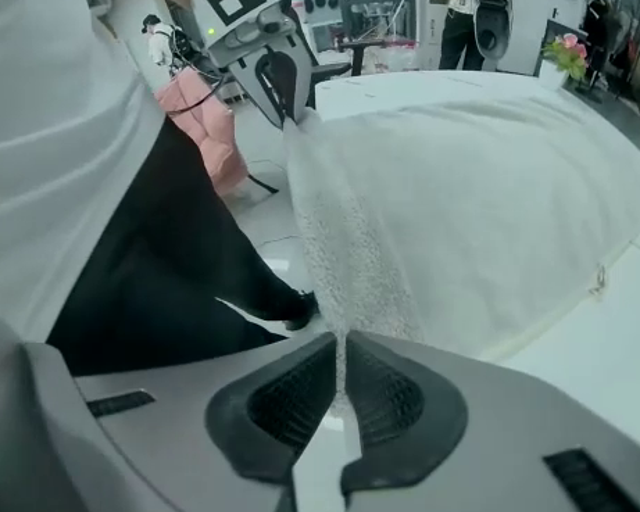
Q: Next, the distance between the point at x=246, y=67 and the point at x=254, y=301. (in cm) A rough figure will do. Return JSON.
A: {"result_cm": 53}
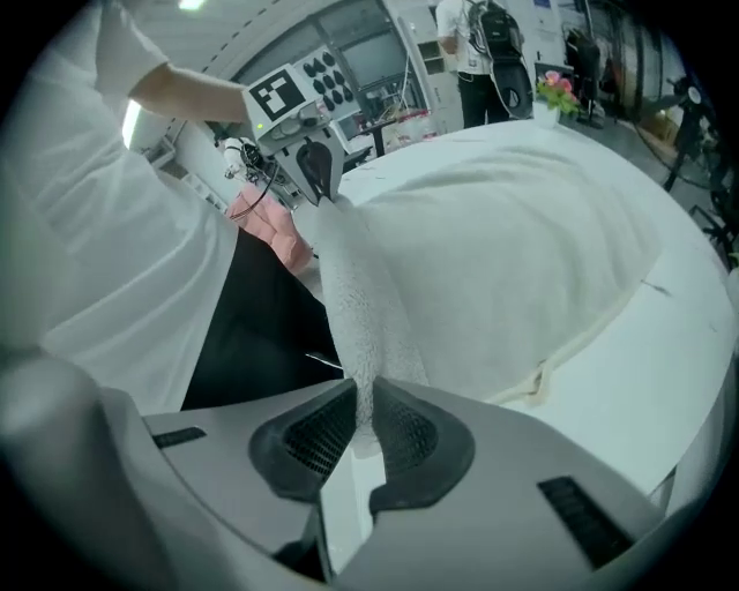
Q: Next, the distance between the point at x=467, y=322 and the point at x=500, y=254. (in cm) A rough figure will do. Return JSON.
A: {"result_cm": 8}
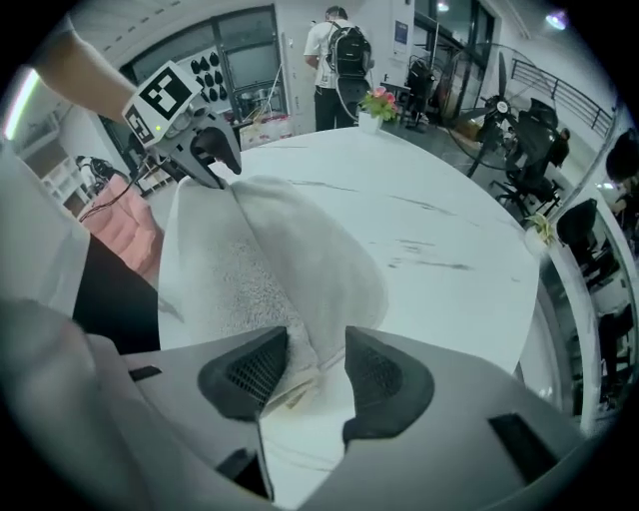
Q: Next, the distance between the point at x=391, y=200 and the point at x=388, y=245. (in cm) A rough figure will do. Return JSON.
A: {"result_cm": 10}
